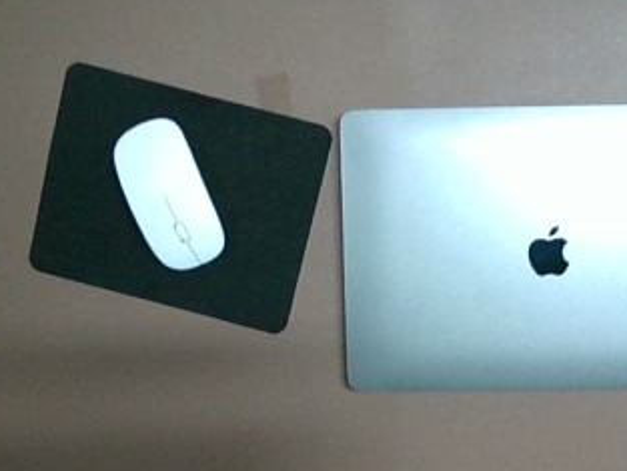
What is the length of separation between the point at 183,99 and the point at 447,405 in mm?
304

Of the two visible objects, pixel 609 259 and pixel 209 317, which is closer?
pixel 609 259

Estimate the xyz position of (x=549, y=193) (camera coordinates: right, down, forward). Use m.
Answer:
(0.174, -0.031, 0.562)

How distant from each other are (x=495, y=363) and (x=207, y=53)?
0.315 meters

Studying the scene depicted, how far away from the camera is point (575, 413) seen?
568 millimetres

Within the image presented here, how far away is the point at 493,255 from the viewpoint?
569 mm

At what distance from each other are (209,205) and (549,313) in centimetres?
26.5

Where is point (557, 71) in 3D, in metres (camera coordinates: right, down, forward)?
(0.179, -0.120, 0.564)

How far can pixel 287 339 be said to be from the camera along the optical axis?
59.8 cm

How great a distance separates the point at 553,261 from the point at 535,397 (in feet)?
0.346

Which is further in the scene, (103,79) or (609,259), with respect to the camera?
(103,79)

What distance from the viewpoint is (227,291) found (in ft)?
1.976

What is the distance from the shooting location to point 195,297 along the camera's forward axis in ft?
1.988

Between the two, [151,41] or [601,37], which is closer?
[601,37]

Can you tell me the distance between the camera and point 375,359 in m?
0.585

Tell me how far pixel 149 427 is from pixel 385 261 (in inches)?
8.95

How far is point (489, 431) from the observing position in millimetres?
578

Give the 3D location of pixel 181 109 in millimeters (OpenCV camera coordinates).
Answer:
(-96, -92, 600)

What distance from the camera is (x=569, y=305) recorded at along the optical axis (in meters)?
0.562

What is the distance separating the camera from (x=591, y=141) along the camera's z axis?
55.7 centimetres

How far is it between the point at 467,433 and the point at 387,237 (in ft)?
0.536
